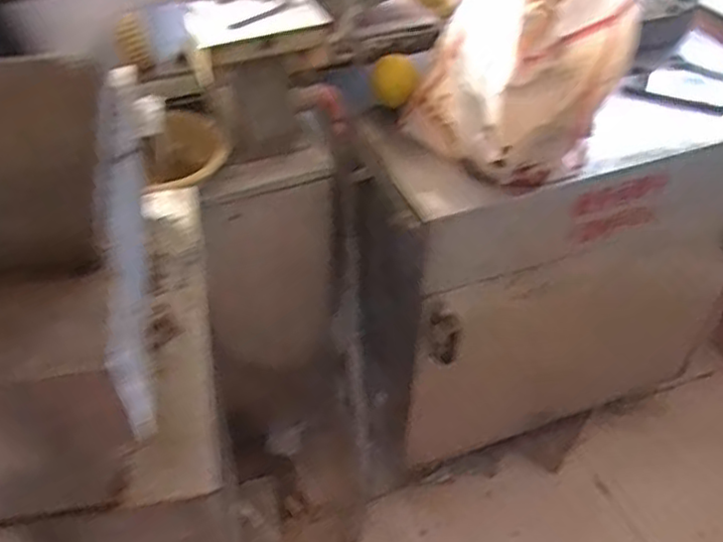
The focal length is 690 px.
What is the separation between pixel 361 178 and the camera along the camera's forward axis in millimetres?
1056

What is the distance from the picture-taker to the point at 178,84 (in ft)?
3.335

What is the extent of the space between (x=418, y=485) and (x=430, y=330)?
531mm

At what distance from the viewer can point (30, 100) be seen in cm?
30.6

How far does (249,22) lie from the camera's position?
874mm

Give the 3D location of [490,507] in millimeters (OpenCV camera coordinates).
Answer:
(267, 496, 1469)

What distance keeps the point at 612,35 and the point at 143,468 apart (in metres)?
0.704

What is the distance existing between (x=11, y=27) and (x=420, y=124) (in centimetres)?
79.3

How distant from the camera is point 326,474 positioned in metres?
1.520

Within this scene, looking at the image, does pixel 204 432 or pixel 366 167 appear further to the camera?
pixel 366 167

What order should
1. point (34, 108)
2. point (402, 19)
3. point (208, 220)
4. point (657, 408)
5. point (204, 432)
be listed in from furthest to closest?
point (657, 408) → point (402, 19) → point (208, 220) → point (204, 432) → point (34, 108)

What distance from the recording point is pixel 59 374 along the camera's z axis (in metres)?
0.429

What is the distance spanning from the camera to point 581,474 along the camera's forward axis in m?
1.550

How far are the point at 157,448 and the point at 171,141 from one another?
0.502 m

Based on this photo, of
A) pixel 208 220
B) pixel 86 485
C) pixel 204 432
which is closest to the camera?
pixel 86 485

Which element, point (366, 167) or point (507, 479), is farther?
point (507, 479)

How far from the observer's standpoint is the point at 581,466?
156.5cm

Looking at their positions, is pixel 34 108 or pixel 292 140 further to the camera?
pixel 292 140

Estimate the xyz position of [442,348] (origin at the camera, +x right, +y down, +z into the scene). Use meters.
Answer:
(0.126, 0.123, 1.105)

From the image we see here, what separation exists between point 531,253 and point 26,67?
0.886 meters

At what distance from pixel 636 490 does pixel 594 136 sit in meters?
0.865

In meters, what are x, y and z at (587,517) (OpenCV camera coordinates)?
(0.472, 0.519, 1.488)

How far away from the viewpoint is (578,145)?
1.039 meters
